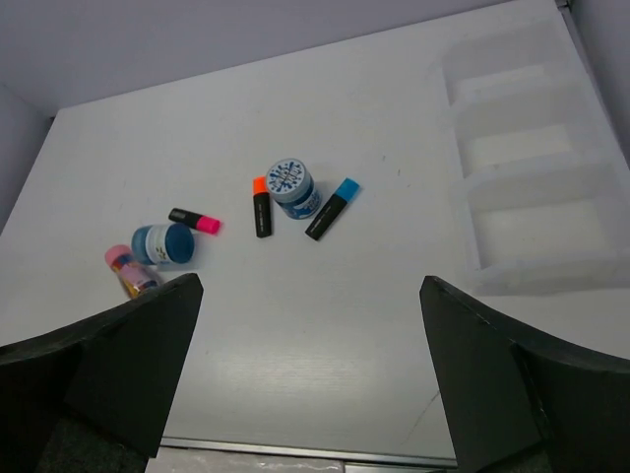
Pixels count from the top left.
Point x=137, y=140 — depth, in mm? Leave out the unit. 798
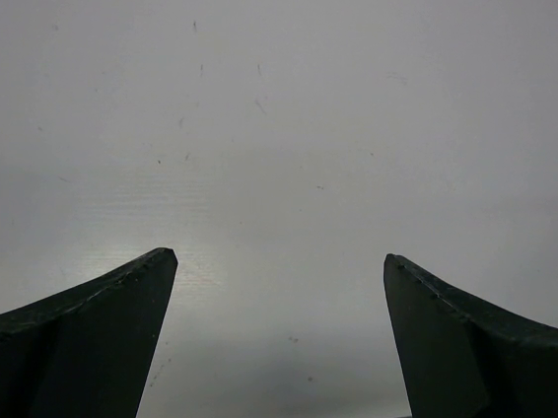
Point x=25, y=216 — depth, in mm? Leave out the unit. 355
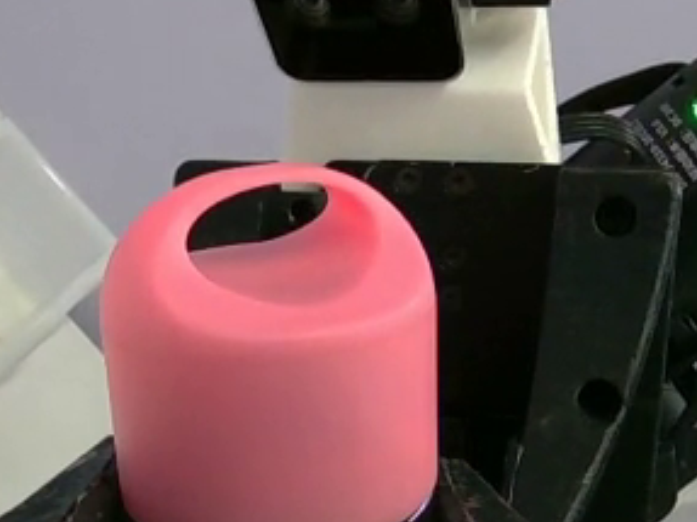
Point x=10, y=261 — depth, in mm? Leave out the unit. 670
